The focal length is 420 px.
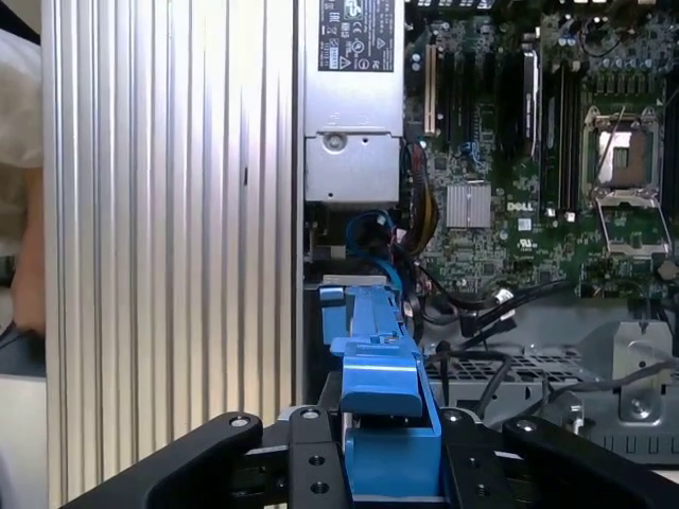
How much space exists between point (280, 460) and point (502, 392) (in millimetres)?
299

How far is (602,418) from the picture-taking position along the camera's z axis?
351 millimetres

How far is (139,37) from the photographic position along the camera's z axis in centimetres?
43.8

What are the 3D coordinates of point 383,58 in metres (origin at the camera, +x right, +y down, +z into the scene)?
(0.028, -0.131, 0.274)

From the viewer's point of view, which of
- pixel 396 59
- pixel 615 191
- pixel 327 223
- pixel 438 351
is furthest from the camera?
pixel 615 191

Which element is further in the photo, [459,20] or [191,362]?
[191,362]

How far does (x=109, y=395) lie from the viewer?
0.453 metres

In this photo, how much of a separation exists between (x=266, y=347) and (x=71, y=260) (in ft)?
0.758

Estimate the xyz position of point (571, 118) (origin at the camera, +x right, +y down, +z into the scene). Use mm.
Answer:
(227, -138, 408)

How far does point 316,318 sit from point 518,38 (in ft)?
1.087

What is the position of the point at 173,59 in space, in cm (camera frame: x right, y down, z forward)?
(-17.6, -21.0, 43.9)

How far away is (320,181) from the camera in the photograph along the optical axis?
10.98 inches

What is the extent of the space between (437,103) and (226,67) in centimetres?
22.4

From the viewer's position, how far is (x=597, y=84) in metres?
0.406

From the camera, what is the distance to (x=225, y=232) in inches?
17.60

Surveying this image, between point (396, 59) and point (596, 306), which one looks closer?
point (396, 59)

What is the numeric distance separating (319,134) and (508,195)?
0.234 metres

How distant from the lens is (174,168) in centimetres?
44.2

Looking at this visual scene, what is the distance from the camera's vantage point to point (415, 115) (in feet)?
1.356

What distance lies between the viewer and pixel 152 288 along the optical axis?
45.2cm

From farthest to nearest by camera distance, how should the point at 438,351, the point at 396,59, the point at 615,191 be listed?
the point at 615,191, the point at 438,351, the point at 396,59

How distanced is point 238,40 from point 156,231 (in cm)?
22.0
